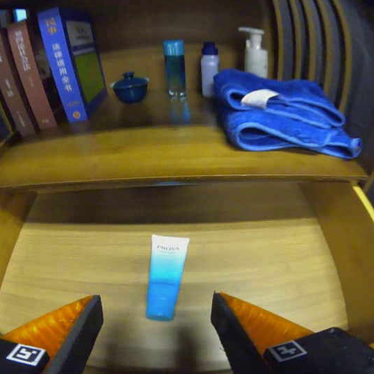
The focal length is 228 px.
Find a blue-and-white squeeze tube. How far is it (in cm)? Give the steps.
Location: (166, 277)
Edges: (148, 277), (181, 280)
Size in the image = sqrt((181 - 148)^2 + (280 - 277)^2) = 33 px
True size ≈ 3.9 cm
Depth = focal length * true size / size in the image = 228 * 3.9 / 33 = 26.9 cm
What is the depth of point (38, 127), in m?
0.345
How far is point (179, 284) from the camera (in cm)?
25.1
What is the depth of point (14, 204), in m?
0.314
